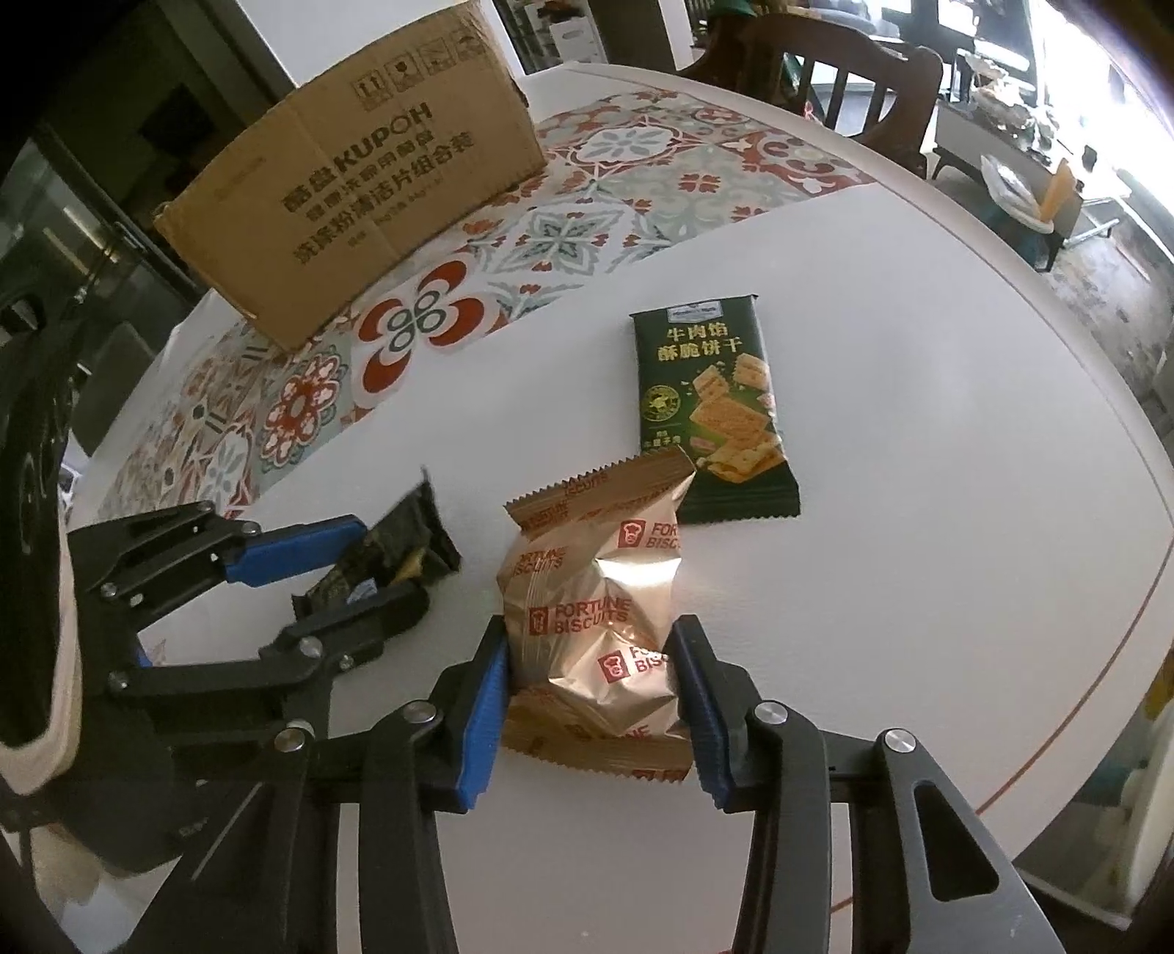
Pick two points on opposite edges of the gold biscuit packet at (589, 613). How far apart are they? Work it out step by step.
Actual size ≈ 4.1 cm
Edge pixels: (504, 613), (672, 614)
Size in pixels = √((672 − 504)² + (614 − 613)²) = 168 px
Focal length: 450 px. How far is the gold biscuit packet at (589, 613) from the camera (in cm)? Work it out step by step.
Depth = focal length × actual size / size in pixels = 450 × 4.1 / 168 = 11.0 cm
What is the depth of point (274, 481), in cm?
20.7
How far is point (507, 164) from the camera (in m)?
0.238
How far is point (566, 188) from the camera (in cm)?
23.7
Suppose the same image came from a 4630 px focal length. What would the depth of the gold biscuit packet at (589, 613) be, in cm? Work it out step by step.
Depth = focal length × actual size / size in pixels = 4630 × 4.1 / 168 = 113.0 cm
